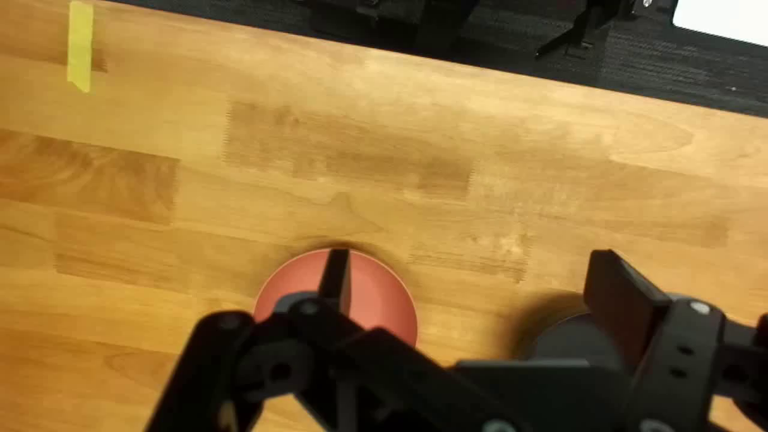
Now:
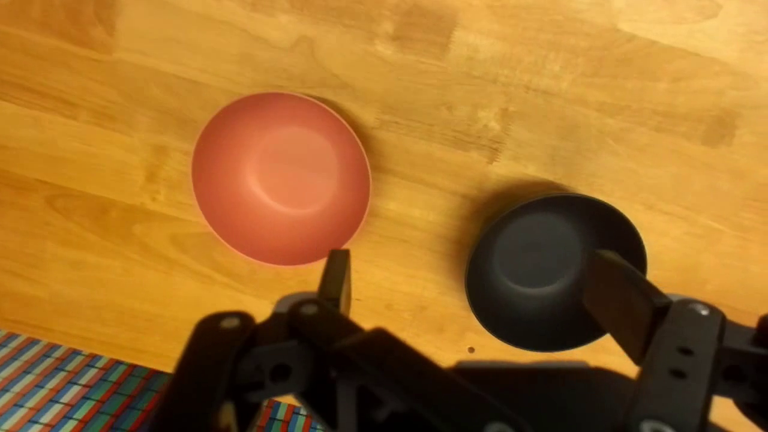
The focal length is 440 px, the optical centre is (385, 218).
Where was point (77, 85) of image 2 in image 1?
[137, 254]
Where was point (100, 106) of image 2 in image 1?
[158, 270]
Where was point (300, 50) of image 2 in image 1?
[338, 204]
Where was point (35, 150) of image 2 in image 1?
[95, 315]
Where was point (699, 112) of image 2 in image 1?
[693, 220]
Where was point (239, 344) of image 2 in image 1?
on the gripper
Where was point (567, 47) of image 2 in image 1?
[570, 179]
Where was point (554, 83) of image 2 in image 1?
[563, 209]
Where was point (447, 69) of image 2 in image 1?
[469, 207]
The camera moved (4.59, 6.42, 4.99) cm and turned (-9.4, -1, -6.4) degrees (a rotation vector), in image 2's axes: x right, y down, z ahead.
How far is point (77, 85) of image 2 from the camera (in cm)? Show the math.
Match in image 1: (137, 254)
Lens distortion: small
Corrected for the turn = (137, 254) rotated by (9.4, 1, 6.4) degrees = (147, 154)
Parallax in x = 147 - 77 = 70 px
Pixels from centre = 147 - 385 = -238 px
Depth = (focal length * move right - pixels from centre * move ahead) / parallax = (440 * 4.59 - (-238) * 4.99) / 70 = (2019.6 - (-1187.62)) / 70 = 3207.22 / 70 = 45.8 cm
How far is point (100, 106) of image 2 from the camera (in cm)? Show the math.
Match in image 1: (158, 270)
Lens distortion: small
Corrected for the turn = (158, 270) rotated by (9.4, 1, 6.4) degrees = (168, 173)
Parallax in x = 168 - 100 = 68 px
Pixels from centre = 168 - 385 = -217 px
Depth = (focal length * move right - pixels from centre * move ahead) / parallax = (440 * 4.59 - (-217) * 4.99) / 68 = (2019.6 - (-1082.83)) / 68 = 3102.43 / 68 = 45.6 cm
